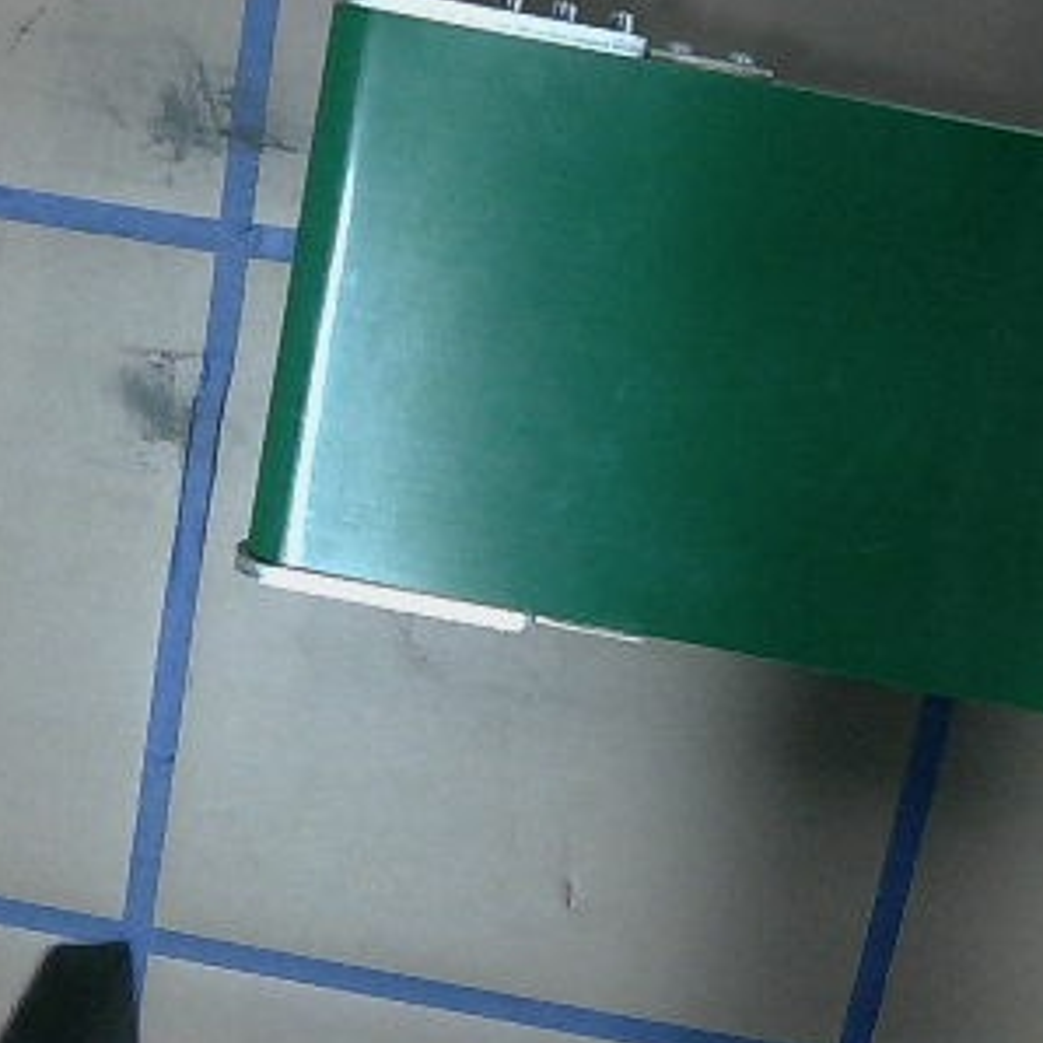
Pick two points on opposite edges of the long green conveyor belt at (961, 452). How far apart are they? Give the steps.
Actual span ~ 14.6 cm
Edges: (919, 686), (1019, 131)
Span in the image = sqrt((1019 - 919)**2 + (686 - 131)**2) = 564 px
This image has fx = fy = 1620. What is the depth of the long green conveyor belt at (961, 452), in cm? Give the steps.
Distance = focal length * actual span / span in the image = 1620 * 14.6 / 564 = 41.9 cm
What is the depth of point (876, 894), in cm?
51.9
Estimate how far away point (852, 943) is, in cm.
52.2
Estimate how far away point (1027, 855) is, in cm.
51.3
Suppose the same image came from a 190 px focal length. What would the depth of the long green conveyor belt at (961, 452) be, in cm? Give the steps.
Distance = focal length * actual span / span in the image = 190 * 14.6 / 564 = 4.9 cm
